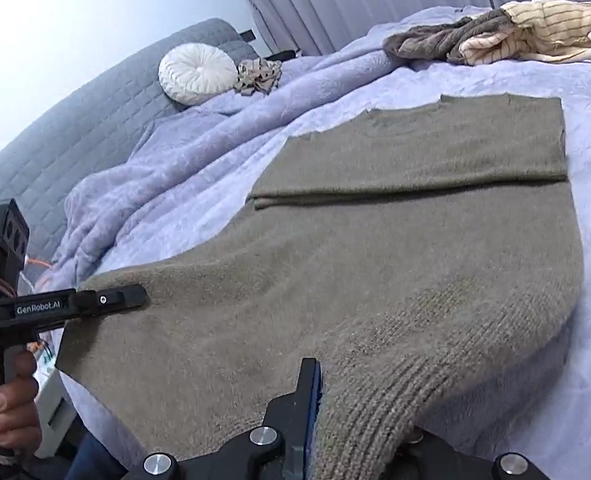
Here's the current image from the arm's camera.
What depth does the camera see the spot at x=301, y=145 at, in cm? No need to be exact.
around 56 centimeters
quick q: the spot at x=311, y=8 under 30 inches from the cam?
no
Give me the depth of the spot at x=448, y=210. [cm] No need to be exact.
around 28 centimeters
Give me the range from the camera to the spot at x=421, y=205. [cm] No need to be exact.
around 30 centimeters
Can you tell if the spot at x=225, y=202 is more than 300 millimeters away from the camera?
yes
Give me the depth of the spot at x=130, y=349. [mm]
around 229 millimeters
